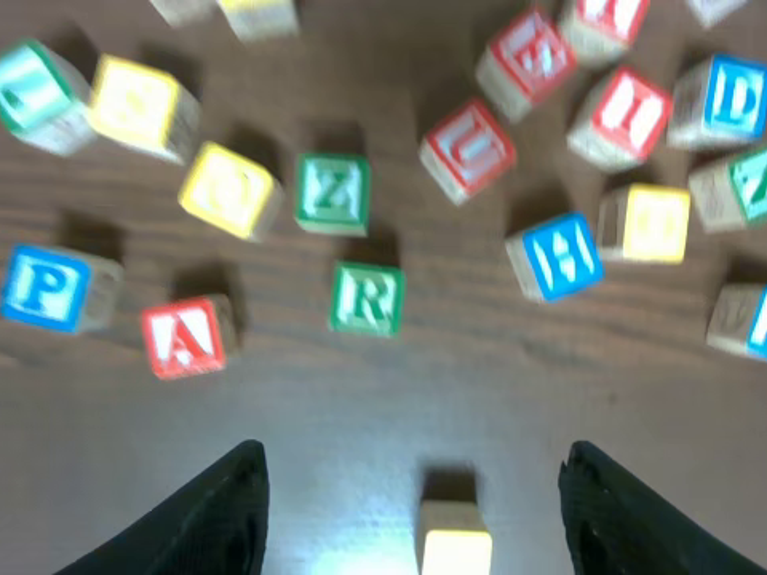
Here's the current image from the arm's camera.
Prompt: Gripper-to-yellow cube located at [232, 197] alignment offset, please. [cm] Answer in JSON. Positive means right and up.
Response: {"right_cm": -7.4, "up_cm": 1.1}

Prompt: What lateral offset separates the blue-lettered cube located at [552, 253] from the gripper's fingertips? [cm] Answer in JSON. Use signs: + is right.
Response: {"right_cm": 6.3}

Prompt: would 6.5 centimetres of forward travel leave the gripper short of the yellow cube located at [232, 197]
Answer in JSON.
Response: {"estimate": true}

